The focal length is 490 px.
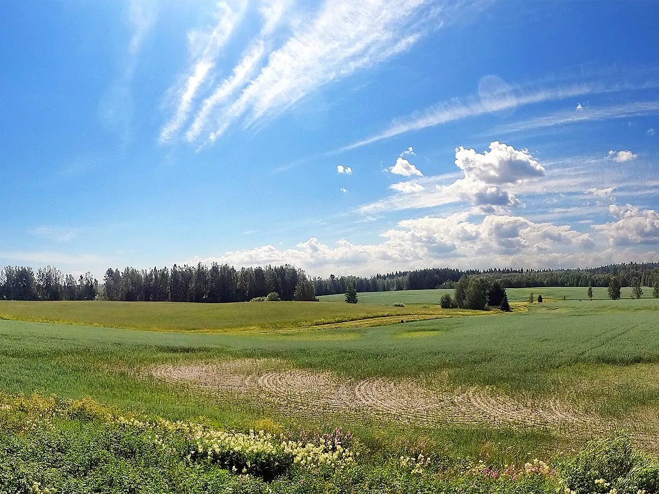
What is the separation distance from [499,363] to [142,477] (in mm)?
26334

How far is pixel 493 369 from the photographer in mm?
28140

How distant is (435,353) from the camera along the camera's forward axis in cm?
3408

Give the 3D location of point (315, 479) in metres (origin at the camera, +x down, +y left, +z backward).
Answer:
(3.99, 0.19, -8.44)

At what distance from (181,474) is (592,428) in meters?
15.9

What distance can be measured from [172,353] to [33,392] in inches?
603

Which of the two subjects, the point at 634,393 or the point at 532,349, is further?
the point at 532,349

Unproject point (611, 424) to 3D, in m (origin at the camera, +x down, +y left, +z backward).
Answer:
(7.02, -11.09, -17.99)

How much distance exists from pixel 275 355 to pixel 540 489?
91.3 feet

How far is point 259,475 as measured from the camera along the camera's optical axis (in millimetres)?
9557

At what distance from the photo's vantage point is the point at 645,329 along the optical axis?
157 ft

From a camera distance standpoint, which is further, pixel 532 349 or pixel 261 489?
pixel 532 349

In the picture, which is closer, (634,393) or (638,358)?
(634,393)

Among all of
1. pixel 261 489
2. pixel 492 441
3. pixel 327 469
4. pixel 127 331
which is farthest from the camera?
pixel 127 331

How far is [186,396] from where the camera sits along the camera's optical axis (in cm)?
2255

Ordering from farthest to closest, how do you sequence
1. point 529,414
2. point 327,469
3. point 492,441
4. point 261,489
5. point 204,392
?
point 204,392 → point 529,414 → point 492,441 → point 327,469 → point 261,489

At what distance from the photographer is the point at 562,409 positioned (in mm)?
20191

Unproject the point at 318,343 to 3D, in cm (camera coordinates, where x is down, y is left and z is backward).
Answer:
(851, 78, -4334)

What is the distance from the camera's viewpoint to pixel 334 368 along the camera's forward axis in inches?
1161

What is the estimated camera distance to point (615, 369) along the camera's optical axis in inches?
1148

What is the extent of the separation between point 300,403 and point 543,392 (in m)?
11.8

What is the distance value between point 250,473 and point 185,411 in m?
8.58

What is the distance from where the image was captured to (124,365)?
97.7ft
